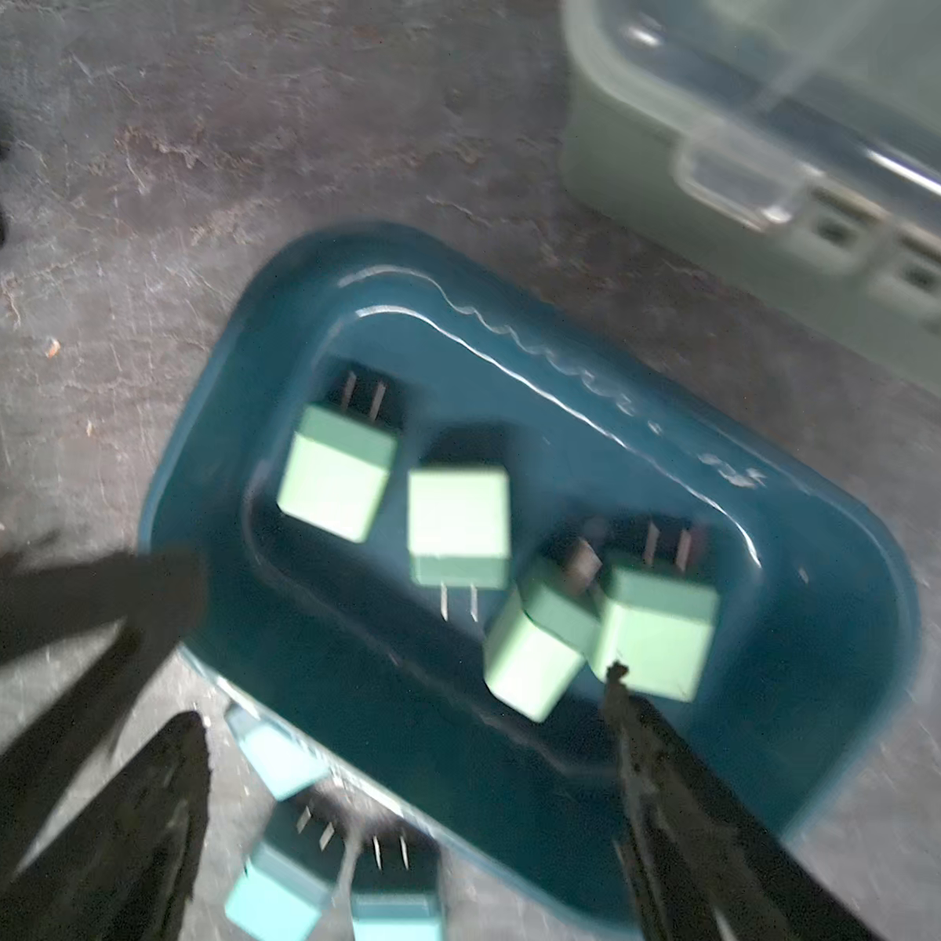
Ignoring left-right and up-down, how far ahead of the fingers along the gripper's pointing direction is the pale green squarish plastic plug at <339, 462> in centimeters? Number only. 13.3
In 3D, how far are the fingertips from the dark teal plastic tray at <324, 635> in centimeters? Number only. 15.6
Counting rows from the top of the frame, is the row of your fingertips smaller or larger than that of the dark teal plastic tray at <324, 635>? Larger
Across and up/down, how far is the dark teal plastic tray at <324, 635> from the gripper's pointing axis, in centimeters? left 3.9; down 8.8
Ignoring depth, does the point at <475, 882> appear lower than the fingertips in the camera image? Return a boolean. True
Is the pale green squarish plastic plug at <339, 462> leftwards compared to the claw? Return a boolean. True
